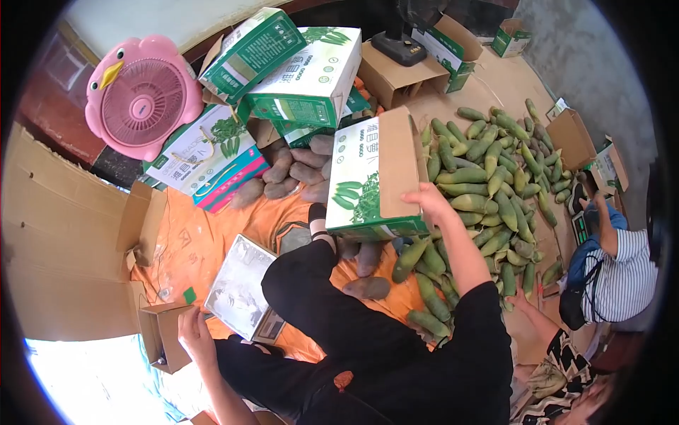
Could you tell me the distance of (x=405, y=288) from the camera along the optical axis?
743 mm

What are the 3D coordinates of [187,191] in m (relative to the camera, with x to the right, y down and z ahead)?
(-0.575, -0.079, 0.710)

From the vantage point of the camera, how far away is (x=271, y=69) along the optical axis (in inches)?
18.19

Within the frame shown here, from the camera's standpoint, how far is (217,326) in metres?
0.75

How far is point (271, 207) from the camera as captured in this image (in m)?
0.85

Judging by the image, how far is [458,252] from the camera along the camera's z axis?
0.36 m

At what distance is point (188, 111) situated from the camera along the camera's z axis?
1.573 ft

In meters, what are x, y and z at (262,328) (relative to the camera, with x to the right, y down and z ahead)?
(-0.258, 0.426, 0.678)

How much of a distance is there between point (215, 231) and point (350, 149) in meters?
0.66

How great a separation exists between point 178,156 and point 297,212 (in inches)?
19.49

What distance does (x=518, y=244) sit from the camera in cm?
58.5

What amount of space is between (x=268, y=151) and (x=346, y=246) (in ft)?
1.69

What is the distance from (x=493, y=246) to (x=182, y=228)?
135.2cm

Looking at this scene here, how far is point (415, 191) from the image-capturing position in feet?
1.49

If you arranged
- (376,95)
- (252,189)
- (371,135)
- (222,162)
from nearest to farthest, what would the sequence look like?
1. (371,135)
2. (222,162)
3. (252,189)
4. (376,95)

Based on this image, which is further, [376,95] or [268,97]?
[376,95]

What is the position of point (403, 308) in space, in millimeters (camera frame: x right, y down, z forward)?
(260, 362, 724)

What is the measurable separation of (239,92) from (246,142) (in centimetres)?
27.9

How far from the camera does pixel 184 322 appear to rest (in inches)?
11.65

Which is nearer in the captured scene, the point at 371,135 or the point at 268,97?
the point at 268,97

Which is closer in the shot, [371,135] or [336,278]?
[371,135]

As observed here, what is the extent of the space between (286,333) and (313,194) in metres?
0.55

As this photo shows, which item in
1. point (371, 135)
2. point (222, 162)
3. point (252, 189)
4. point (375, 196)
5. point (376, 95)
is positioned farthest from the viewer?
point (376, 95)
